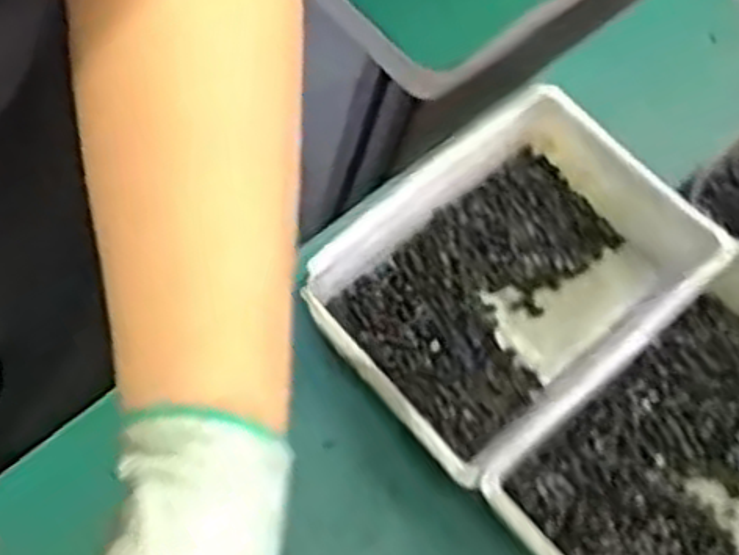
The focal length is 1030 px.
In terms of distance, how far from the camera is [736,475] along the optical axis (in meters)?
0.59

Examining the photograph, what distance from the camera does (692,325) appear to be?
1.978ft

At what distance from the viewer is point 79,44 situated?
335mm

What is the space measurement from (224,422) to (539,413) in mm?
262

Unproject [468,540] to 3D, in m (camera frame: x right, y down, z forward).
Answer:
(0.047, 0.135, 0.561)

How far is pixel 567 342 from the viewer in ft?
1.98

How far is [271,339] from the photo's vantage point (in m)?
0.32

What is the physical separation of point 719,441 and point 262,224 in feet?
1.15

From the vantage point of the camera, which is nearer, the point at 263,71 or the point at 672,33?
the point at 263,71

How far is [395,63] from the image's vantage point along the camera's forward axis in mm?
671

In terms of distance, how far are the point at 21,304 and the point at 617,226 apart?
1.161ft

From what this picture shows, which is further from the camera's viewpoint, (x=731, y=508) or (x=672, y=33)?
(x=672, y=33)

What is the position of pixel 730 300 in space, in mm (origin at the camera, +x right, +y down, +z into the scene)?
(185, 11, 602)

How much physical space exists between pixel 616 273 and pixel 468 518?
16.5cm

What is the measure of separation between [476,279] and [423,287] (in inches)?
1.20

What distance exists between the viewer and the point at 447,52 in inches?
26.56

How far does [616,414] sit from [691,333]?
0.07 m

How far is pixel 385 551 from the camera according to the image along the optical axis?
553 mm

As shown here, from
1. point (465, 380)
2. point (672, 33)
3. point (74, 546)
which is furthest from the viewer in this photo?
point (672, 33)

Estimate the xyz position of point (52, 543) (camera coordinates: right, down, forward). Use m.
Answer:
(-0.167, 0.141, 0.527)

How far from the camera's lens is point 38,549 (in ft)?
1.72

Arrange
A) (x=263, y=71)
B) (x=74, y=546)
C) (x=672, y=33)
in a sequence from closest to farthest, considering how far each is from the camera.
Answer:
(x=263, y=71)
(x=74, y=546)
(x=672, y=33)

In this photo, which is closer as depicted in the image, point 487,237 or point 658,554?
point 658,554
